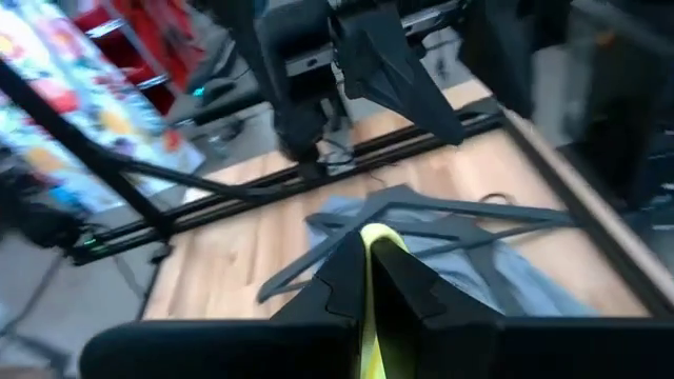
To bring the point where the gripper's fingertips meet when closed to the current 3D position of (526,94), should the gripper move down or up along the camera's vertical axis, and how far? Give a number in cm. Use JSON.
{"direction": "up", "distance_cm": 6.8}

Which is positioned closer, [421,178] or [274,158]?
[421,178]

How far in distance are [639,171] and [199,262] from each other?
1216 millimetres

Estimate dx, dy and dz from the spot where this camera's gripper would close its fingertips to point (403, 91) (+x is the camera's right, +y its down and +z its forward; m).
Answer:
(0.027, -0.071, 0.073)

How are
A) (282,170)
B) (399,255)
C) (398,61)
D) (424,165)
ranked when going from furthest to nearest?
1. (282,170)
2. (424,165)
3. (398,61)
4. (399,255)

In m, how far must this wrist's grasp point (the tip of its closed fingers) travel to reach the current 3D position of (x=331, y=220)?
0.476

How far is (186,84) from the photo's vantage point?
1.065 m

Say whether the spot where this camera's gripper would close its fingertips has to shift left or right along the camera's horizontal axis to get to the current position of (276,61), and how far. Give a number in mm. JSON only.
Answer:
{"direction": "left", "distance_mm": 41}

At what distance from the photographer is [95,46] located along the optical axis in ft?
6.395

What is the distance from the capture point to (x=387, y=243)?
94 mm

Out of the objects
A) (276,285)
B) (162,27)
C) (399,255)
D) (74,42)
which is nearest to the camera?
(399,255)

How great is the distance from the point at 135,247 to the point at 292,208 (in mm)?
397

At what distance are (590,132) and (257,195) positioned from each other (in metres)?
1.172

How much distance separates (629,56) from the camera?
0.915m

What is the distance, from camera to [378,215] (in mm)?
563

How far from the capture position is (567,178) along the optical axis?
0.499m

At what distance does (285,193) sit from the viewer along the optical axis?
2.366 feet

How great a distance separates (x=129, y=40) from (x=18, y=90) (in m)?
1.774

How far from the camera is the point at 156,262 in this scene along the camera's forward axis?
0.728 m

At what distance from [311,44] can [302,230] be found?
0.487m

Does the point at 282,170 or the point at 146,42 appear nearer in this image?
the point at 282,170

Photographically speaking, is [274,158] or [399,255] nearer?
[399,255]

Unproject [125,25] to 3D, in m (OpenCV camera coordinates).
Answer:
(-1.198, -0.945, 1.941)

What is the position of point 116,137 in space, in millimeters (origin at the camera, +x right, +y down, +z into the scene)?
(-1417, -343, 2203)

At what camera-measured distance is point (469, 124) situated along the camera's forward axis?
2.175 feet

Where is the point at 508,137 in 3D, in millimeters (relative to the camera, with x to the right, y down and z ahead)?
(321, -97, 628)

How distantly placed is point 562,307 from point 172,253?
0.700 meters
